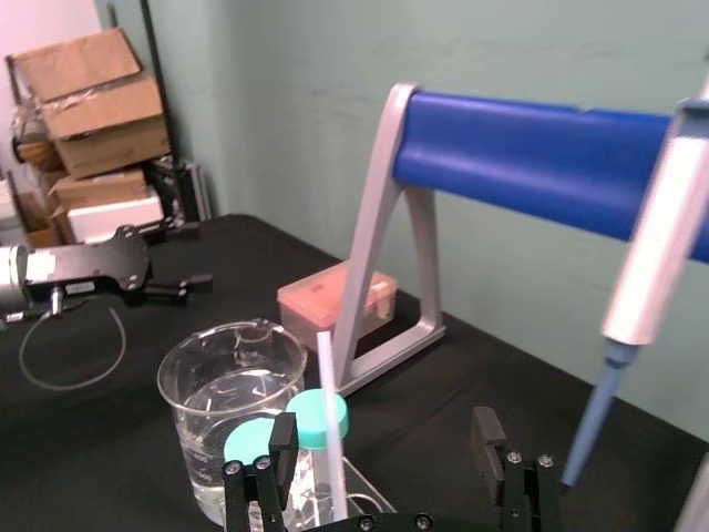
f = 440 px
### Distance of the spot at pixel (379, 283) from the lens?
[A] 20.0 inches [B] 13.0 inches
[A]

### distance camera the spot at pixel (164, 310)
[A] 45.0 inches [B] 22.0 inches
[B]

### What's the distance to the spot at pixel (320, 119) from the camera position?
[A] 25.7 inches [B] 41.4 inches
[B]

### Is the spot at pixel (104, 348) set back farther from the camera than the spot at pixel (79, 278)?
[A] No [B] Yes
[B]

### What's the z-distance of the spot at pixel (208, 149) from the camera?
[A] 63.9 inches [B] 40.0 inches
[A]

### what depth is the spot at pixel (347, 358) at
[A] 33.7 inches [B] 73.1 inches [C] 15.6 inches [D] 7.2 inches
[C]

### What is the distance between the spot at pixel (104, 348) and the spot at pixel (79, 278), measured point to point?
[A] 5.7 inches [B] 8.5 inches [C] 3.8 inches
[A]

